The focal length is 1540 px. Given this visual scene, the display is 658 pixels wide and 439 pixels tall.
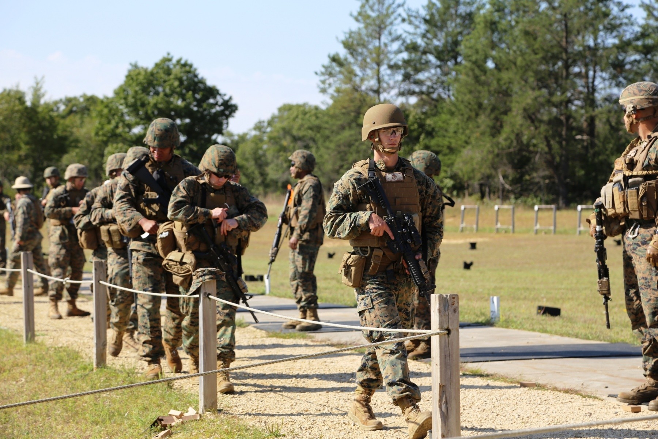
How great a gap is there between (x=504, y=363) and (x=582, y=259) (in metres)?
31.7

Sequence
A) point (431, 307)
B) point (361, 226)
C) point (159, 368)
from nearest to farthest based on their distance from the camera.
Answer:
1. point (431, 307)
2. point (361, 226)
3. point (159, 368)

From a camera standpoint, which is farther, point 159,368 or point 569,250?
point 569,250

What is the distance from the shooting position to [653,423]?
1127 centimetres

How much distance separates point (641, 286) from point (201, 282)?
380 cm

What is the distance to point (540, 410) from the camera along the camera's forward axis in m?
12.2

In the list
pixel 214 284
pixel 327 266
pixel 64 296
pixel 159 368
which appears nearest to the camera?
pixel 214 284

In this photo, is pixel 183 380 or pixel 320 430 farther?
pixel 183 380

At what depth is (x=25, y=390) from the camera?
50.3 ft

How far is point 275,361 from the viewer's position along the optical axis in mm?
9914

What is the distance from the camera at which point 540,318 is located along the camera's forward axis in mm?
23078

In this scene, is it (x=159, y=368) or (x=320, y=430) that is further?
(x=159, y=368)

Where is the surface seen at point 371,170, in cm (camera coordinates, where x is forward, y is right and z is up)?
(1109, 30, 35)

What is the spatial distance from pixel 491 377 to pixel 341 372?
186 centimetres

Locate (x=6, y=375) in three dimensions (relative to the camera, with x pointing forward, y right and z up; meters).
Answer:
(16.97, -3.56, -1.71)

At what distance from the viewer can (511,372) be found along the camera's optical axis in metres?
15.4

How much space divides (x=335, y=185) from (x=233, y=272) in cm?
331

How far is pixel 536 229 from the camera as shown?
74625 mm

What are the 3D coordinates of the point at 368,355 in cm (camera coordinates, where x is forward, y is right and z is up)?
(1142, 29, -101)

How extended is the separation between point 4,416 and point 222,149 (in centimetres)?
308

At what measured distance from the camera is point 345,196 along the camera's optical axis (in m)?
11.3

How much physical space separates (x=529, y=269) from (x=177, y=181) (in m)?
27.3

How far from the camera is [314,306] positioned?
21250mm
